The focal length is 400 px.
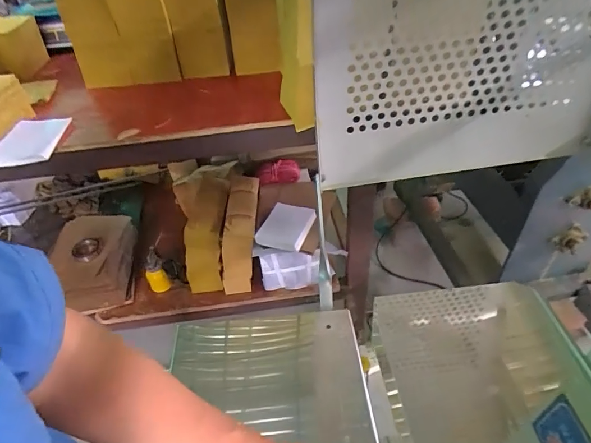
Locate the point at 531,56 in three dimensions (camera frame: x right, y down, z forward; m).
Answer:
(0.356, -0.249, 0.610)

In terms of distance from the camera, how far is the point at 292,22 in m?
0.847

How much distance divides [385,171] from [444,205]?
1.210 m

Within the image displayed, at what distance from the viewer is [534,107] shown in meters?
0.668

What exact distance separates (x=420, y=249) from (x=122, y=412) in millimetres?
1562

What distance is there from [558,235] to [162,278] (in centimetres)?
111.7

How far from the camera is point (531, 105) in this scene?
2.183ft

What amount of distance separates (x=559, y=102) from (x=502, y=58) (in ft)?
0.467

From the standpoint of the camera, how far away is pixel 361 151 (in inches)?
25.96

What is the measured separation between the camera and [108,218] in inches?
45.67

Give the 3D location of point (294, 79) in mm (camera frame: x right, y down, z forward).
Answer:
(-2, -362, 1013)

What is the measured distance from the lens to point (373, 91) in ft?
1.999

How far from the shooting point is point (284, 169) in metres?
1.202

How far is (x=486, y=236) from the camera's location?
177.7cm

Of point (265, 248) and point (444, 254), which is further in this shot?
point (444, 254)

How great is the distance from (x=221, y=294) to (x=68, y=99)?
60.3 cm

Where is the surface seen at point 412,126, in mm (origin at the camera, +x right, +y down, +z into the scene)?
(192, -156, 656)

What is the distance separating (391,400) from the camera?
1194mm

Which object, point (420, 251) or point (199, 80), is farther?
point (420, 251)

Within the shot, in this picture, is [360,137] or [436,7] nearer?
[436,7]

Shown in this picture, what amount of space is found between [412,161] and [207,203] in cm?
73.2

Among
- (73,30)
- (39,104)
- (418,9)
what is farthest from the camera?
(73,30)

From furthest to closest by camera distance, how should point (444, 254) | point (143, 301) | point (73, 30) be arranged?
1. point (444, 254)
2. point (143, 301)
3. point (73, 30)
